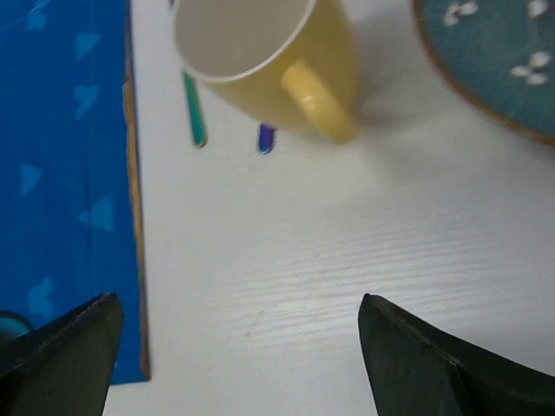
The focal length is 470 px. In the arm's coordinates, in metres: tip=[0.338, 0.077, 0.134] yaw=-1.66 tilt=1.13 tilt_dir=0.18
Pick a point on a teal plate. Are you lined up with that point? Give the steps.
Teal plate: pixel (520, 31)
Where the gripper would land if lowered straight down: (356, 316)
Gap right in the image ≈ 0.095 m
Gap up in the image ≈ 0.140 m
Image right, in the arm's axes = (cos(yaw), sin(yaw)) = (cos(-1.66), sin(-1.66)) = (-0.089, -0.996)
Image up, in the arm's axes = (-sin(yaw), cos(yaw)) = (0.996, -0.089)
Move = gap right * image right + gap up * image up = 0.095 * (-0.089, -0.996) + 0.140 * (0.996, -0.089) = (0.131, -0.107) m
Goal = tip + move = (0.338, 0.077) + (0.131, -0.107) = (0.469, -0.030) m
Distance to move = sqrt(0.131^2 + (-0.107)^2) = 0.169 m
Lined up (within 0.02 m)? 0.169 >= 0.02, so no
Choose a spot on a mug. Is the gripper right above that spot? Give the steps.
Mug: pixel (263, 34)
Where the gripper would land if lowered straight down: (356, 316)
Gap right in the image ≈ -0.032 m
Gap up in the image ≈ 0.161 m
Image right, in the arm's axes = (cos(yaw), sin(yaw)) = (cos(-1.66), sin(-1.66)) = (-0.089, -0.996)
Image up, in the arm's axes = (-sin(yaw), cos(yaw)) = (0.996, -0.089)
Move = gap right * image right + gap up * image up = -0.032 * (-0.089, -0.996) + 0.161 * (0.996, -0.089) = (0.163, 0.018) m
Goal = tip + move = (0.338, 0.077) + (0.163, 0.018) = (0.501, 0.095) m
Distance to move = sqrt(0.163^2 + 0.018^2) = 0.164 m
Lined up (within 0.02 m)? 0.164 >= 0.02, so no
